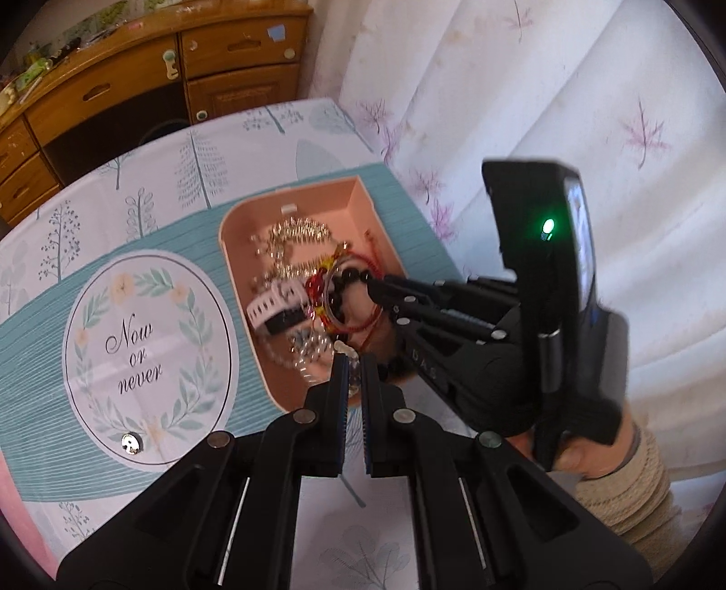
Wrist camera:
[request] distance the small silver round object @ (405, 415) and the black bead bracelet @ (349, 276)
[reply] Roughly 18.1cm in a straight line.
